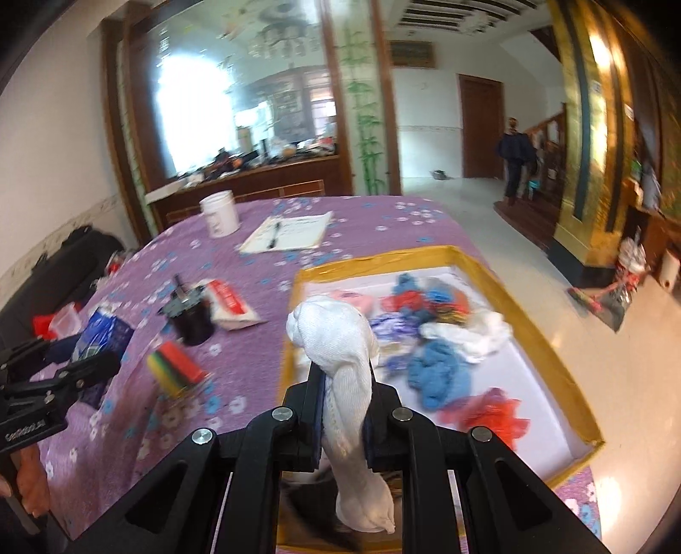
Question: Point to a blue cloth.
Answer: (438, 370)

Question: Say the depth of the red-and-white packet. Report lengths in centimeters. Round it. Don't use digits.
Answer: thirty-two centimetres

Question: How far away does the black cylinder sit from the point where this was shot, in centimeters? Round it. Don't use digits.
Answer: twenty-nine centimetres

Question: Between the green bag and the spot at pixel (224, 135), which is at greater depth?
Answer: can't see any green bag

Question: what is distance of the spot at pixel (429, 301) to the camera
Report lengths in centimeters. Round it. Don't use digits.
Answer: twenty-four centimetres

